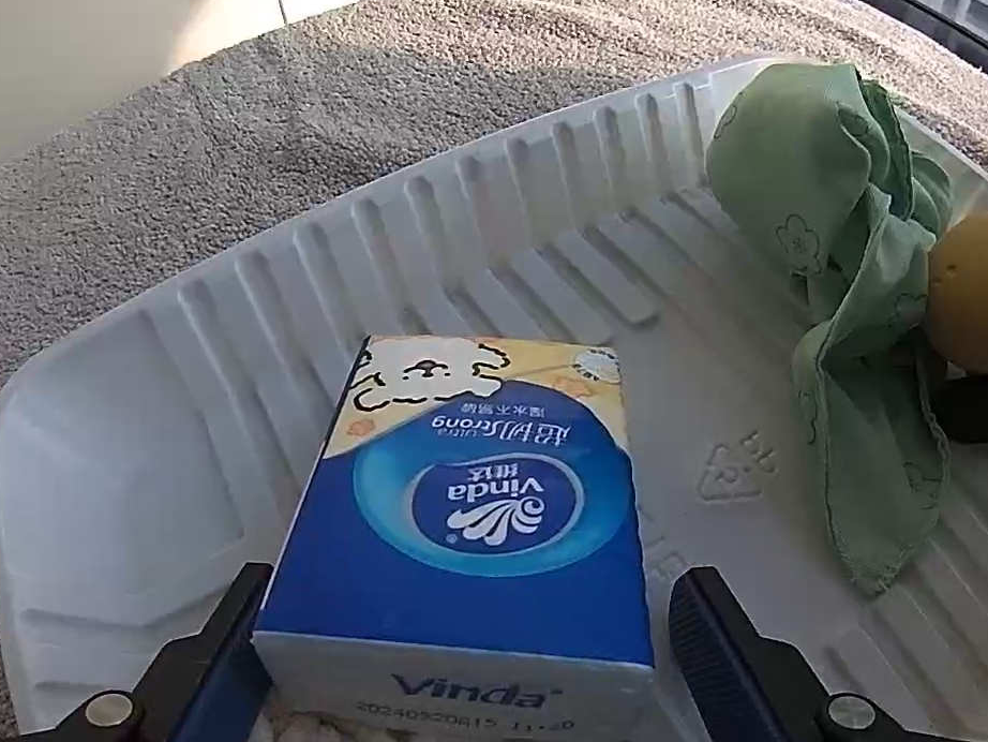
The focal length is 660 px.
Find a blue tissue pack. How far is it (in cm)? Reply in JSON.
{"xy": [460, 565], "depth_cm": 8.7}
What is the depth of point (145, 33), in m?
0.320
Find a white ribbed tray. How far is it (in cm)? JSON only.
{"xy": [150, 449], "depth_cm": 15.0}
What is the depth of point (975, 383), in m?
0.119
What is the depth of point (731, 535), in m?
0.128
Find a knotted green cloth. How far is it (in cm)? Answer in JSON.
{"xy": [817, 174], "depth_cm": 11.6}
